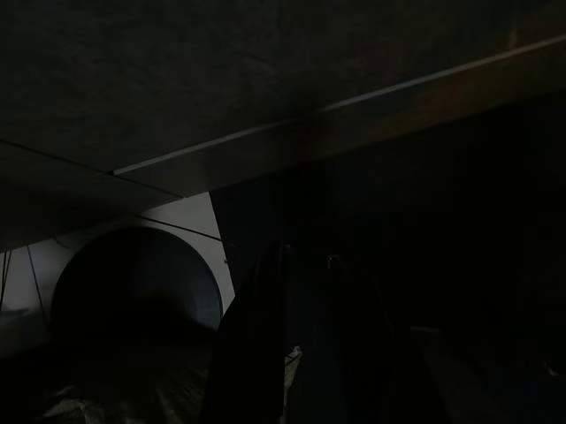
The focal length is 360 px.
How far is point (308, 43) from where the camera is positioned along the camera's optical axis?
223 millimetres

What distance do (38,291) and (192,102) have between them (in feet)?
2.20

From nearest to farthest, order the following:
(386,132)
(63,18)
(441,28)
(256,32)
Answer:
(63,18)
(256,32)
(441,28)
(386,132)

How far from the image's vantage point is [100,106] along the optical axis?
0.744 ft

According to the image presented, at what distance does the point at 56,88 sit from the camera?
0.20m

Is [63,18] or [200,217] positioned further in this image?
[200,217]

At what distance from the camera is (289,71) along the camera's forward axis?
0.25m

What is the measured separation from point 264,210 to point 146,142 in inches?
15.51

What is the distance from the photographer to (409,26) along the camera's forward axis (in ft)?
0.78

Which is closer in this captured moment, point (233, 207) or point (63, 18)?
point (63, 18)

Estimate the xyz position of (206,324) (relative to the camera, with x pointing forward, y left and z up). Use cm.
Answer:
(68.7, 15.1, -22.3)

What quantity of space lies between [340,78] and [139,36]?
0.17 m

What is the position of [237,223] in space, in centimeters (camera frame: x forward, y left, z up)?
(69.7, 9.2, -2.9)

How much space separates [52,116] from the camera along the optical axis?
0.730 ft

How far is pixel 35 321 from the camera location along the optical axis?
711 millimetres

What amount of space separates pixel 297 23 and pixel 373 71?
0.389 ft

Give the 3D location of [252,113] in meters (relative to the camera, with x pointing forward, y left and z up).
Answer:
(0.316, 0.028, 0.084)

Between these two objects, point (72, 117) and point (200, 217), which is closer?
point (72, 117)

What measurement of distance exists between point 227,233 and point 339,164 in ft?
0.83

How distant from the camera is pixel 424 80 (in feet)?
1.19

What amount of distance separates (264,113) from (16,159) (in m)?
0.20

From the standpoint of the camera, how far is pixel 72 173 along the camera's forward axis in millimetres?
335

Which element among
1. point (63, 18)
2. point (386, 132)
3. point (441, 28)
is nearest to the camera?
point (63, 18)
